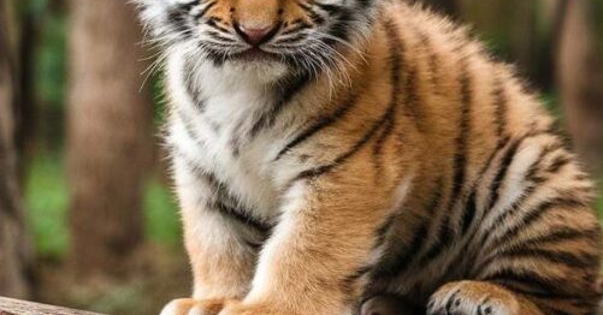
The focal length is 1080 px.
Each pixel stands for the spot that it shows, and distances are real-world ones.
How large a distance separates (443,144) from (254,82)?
64cm

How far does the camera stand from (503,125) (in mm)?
3496

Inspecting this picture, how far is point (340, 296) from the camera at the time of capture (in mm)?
2982

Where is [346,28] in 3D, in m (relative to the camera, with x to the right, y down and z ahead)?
(0.13, -0.38, 3.12)

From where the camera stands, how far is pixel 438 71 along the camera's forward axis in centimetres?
346

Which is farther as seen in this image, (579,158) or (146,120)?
(146,120)

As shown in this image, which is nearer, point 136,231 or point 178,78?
point 178,78

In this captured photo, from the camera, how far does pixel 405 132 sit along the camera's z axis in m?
3.16

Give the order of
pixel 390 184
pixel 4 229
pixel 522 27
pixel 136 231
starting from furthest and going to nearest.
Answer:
pixel 522 27, pixel 136 231, pixel 4 229, pixel 390 184

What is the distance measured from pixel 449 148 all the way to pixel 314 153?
0.52 metres

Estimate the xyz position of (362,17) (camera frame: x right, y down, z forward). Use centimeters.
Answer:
(18, -41, 317)

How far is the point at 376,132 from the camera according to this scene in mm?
3090

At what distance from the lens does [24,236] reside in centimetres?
500

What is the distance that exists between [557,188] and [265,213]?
3.07 feet

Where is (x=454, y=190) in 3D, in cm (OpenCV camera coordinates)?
(48, 10, 337)

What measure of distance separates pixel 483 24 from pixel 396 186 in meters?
20.4

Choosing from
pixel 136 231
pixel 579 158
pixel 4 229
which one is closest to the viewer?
pixel 579 158

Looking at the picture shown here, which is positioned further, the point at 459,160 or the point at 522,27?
the point at 522,27

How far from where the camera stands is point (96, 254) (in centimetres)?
934

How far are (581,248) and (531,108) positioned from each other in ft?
1.75

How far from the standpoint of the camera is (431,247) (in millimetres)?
3450

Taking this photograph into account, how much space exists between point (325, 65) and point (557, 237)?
95cm

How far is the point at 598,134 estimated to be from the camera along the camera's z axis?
1509 cm
